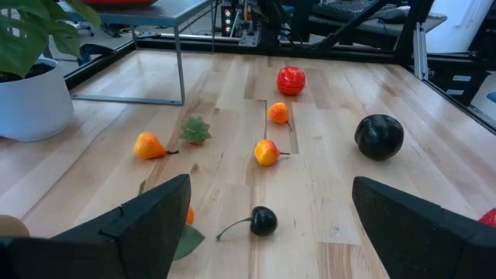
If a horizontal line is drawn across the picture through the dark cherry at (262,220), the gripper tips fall above it.
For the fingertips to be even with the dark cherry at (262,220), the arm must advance 8.2 cm.
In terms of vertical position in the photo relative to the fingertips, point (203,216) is further down.
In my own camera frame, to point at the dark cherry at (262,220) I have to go down.
